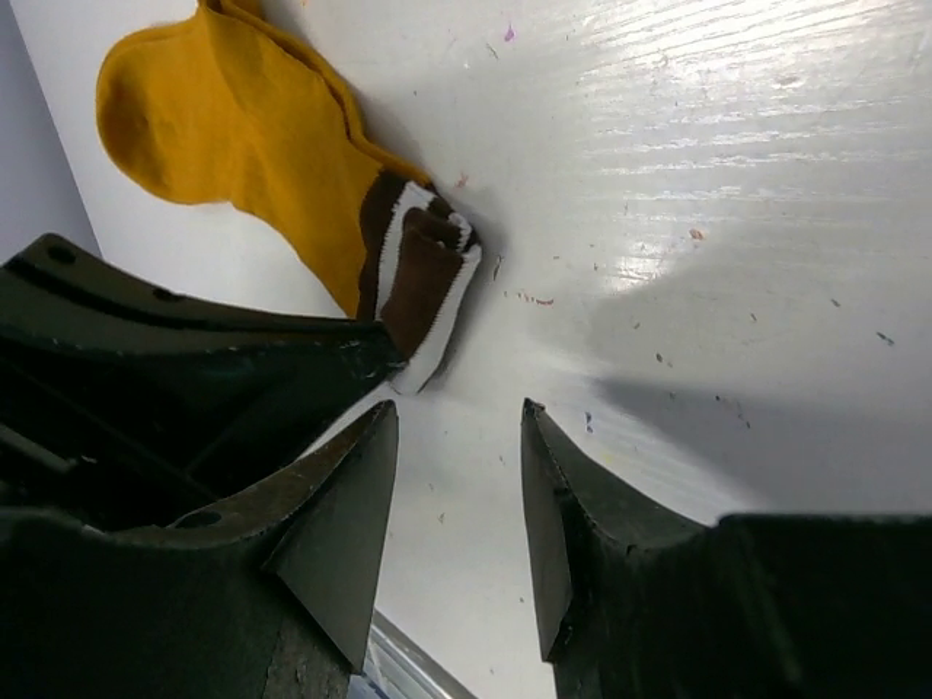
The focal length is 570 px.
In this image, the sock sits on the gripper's left.
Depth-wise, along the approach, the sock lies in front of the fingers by 160 mm.
